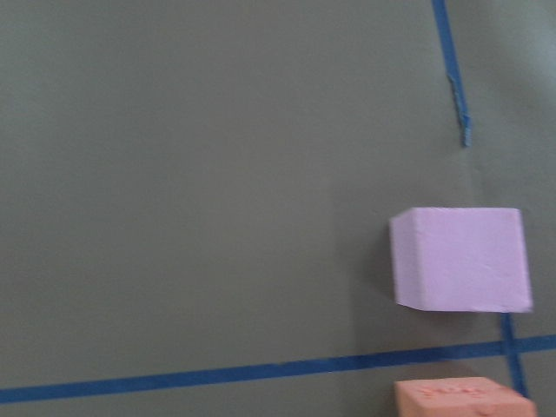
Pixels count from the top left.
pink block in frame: yes
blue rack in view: no
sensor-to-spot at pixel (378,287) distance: 299 mm
